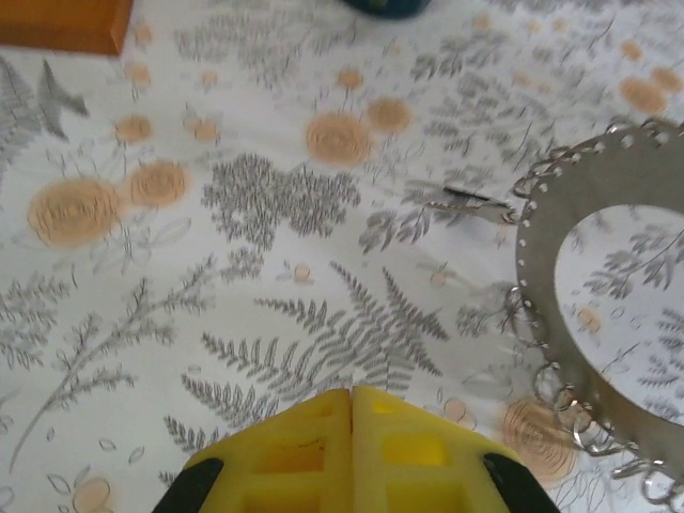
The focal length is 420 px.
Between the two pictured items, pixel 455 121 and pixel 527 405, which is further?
pixel 455 121

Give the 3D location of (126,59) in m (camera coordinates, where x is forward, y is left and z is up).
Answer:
(0.252, 0.134, 0.121)

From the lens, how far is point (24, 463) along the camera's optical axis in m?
0.159

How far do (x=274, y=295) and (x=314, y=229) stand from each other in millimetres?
44

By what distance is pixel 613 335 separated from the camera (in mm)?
231

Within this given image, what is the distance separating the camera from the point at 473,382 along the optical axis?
205 mm

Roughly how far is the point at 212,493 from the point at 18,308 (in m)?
0.178

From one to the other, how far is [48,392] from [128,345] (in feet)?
0.112

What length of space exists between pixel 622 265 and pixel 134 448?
11.01 inches

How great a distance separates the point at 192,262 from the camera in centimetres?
20.5

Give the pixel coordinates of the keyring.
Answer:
(599, 310)

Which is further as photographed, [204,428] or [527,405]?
[527,405]

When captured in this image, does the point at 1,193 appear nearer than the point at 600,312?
Yes

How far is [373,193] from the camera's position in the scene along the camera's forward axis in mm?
242

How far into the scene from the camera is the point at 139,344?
0.185 m

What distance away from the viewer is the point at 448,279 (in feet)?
0.746

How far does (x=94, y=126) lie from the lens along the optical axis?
228 mm

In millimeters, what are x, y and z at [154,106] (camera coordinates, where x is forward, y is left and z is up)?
(241, 111, 88)
